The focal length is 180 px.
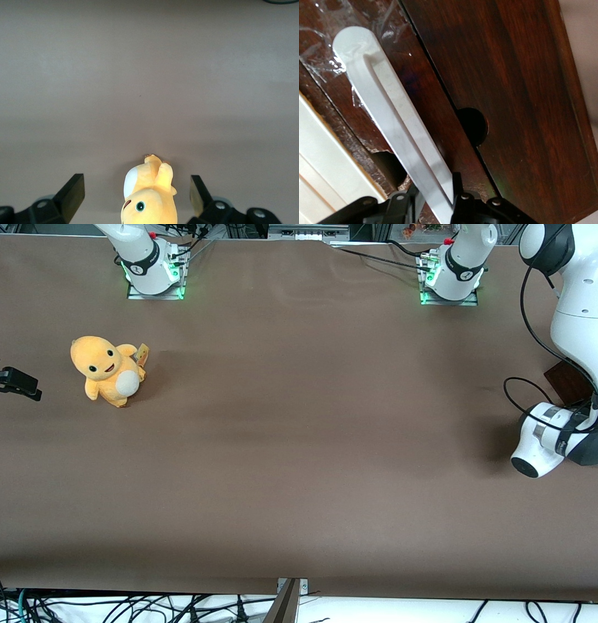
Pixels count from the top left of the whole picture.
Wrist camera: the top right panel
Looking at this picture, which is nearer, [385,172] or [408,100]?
[408,100]

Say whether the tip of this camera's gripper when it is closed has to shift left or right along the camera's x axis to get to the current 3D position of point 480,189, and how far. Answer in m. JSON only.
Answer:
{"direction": "right", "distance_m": 0.043}

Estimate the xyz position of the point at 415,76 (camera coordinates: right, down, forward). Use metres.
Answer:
(-0.027, -0.030, 0.144)

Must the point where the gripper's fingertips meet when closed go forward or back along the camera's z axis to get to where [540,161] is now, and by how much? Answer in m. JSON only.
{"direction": "forward", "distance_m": 0.030}

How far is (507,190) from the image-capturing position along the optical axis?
19.5 cm

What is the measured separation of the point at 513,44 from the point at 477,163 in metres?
0.11

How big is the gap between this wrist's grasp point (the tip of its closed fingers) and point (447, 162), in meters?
0.01

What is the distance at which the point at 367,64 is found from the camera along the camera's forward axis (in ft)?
0.36

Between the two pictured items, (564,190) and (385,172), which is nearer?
(385,172)

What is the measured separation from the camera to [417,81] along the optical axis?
0.14 m

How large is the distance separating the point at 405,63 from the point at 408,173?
8.2cm

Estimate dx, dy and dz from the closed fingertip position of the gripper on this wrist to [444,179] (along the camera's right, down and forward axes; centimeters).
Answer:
(0.8, 0.4, -0.8)

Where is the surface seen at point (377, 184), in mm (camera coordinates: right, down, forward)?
(-65, 63, 162)

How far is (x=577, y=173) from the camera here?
20.8 cm

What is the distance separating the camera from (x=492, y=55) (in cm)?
15.2

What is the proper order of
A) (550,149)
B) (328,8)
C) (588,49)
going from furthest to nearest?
(550,149) → (588,49) → (328,8)

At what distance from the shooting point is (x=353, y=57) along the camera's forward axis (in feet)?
0.37

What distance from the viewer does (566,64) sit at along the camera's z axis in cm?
16.7

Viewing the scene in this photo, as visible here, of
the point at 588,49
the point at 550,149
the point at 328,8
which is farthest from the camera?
the point at 550,149

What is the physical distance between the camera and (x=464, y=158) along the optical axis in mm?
173

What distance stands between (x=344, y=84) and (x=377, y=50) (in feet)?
0.13

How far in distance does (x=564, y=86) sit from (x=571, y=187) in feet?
0.41

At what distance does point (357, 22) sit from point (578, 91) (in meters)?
0.20

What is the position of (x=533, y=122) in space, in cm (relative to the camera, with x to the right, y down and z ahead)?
(8.2, 0.8, 17.8)

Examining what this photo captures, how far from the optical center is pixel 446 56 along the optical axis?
0.14 m

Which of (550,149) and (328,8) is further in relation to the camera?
(550,149)

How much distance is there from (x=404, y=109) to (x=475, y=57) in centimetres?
7.1
